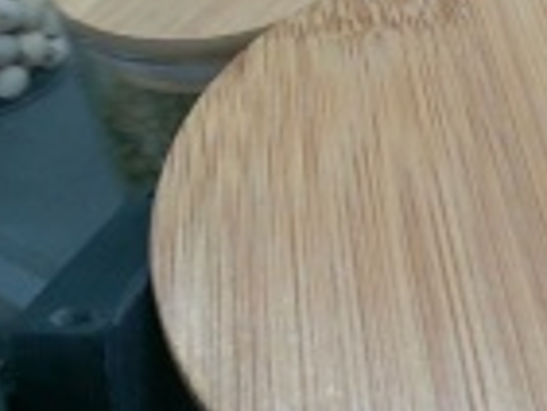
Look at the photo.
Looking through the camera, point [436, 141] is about 0.064 m away.
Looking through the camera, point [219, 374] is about 0.055 m away.
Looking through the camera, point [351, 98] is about 0.068 m away.
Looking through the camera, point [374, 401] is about 0.052 m away.
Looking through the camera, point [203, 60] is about 0.168 m away.
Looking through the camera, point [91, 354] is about 0.070 m away.
